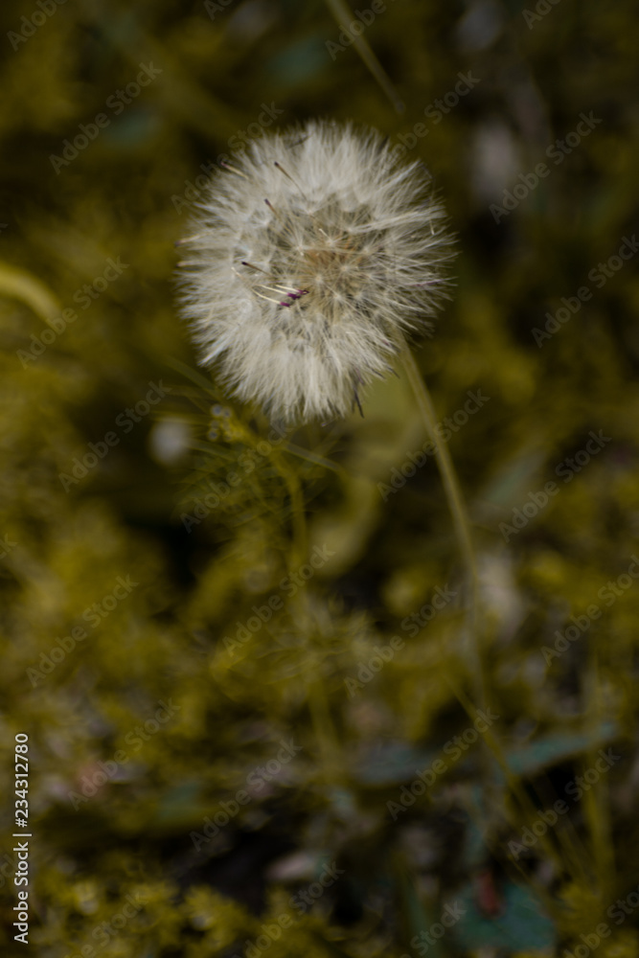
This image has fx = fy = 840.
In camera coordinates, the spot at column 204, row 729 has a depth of 19.0 centimetres.
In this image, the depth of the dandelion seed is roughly 13.5 centimetres.
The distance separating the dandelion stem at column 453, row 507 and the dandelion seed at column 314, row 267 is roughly 4.4 centimetres.
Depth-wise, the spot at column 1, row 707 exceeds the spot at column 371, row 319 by 6.0 centimetres.
